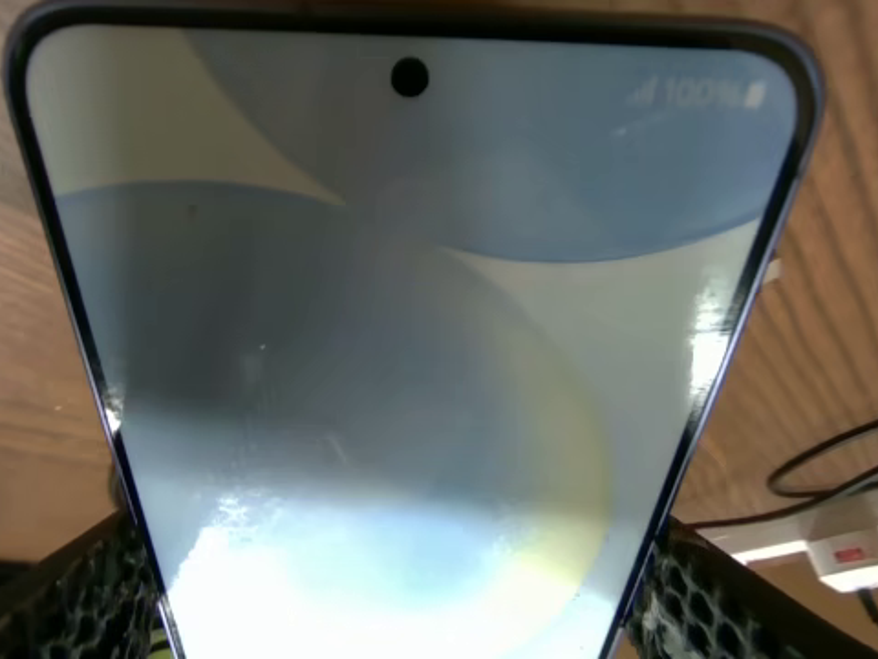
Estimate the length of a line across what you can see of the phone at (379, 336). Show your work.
Actual size ≈ 7.5 cm
Edges: (76, 326), (732, 348)
Apparent size = √((732 − 76)² + (348 − 326)²) = 656 px
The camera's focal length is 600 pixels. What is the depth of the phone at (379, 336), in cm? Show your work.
Distance from the camera = focal length × actual size / apparent size = 600 × 7.5 / 656 = 6.9 cm
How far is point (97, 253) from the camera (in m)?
0.064
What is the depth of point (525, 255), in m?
0.063
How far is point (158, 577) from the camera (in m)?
0.092
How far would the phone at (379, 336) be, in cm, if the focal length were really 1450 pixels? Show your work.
Distance from the camera = focal length × actual size / apparent size = 1450 × 7.5 / 656 = 16.6 cm
